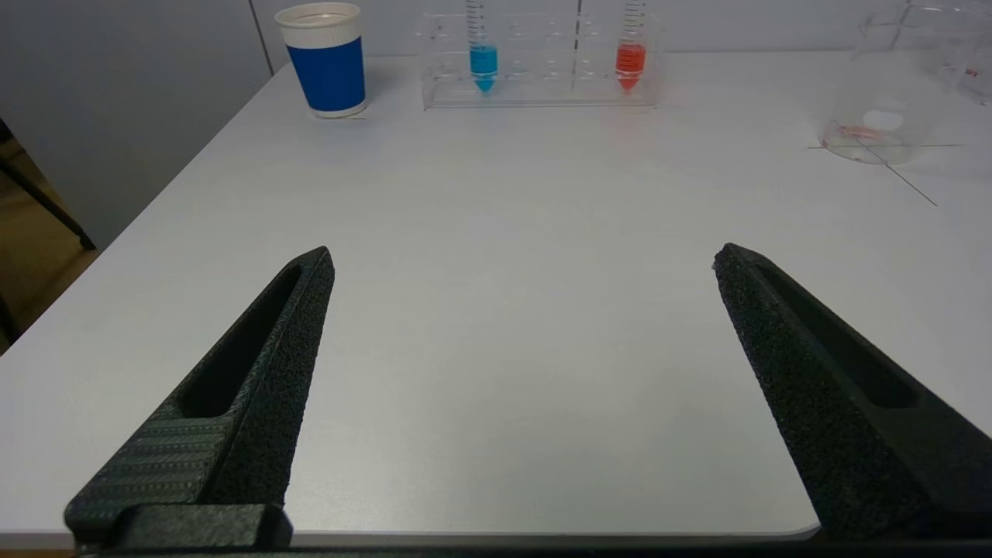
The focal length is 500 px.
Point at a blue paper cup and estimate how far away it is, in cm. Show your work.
Pixel: (322, 32)
Edges: (293, 62), (362, 57)
Apparent span = sqrt((362 - 293)**2 + (62 - 57)**2) = 69 px
True span ~ 6.5 cm
Depth = focal length * true span / apparent span = 500 * 6.5 / 69 = 47.1 cm
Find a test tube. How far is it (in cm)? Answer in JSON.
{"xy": [483, 56], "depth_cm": 49.8}
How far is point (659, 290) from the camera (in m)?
0.308
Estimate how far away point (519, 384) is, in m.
0.259
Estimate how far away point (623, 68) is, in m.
0.503
